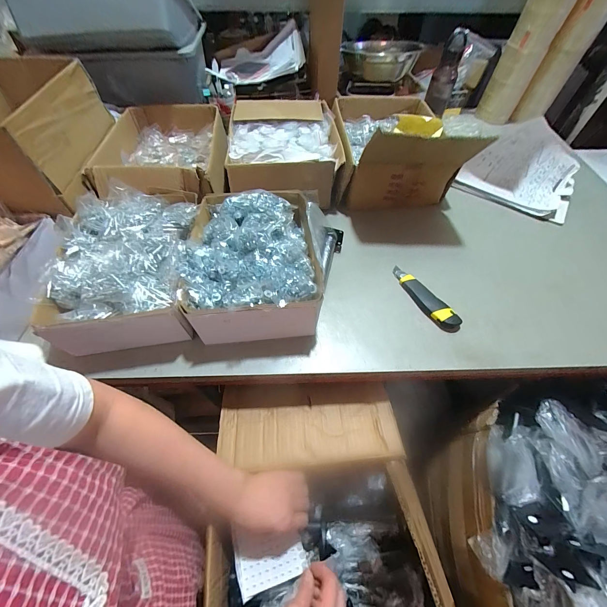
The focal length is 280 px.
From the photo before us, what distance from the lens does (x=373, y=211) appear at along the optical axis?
70.3cm

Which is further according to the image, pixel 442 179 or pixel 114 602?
pixel 442 179

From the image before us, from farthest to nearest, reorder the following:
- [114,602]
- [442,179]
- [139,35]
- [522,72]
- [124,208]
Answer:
[522,72] → [139,35] → [442,179] → [124,208] → [114,602]

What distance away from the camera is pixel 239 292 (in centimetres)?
44.0

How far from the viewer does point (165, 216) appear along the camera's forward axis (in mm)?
531

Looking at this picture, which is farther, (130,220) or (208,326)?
(130,220)

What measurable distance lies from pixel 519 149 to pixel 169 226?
2.801 feet

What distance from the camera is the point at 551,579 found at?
1.158ft

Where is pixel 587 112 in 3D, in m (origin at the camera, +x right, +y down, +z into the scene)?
(1.004, -0.675, 0.980)

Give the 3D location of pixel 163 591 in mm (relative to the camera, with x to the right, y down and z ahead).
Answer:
(-153, 315, 303)

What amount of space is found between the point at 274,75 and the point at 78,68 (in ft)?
1.510

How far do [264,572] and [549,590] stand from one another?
1.273 ft

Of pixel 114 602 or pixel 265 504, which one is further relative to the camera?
pixel 265 504

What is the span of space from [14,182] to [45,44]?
0.502 metres

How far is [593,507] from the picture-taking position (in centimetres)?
39.6

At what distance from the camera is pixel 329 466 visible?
46.8 cm

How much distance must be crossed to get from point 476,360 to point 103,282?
0.635 m

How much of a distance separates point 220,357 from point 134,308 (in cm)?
16.0

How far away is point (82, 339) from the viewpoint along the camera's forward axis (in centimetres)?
43.5

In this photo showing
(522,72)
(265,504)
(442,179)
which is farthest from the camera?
(522,72)

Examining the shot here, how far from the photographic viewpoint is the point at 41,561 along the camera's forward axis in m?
0.170

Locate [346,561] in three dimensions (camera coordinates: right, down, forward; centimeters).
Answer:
(7.6, 45.1, 48.5)

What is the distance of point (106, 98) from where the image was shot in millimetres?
739
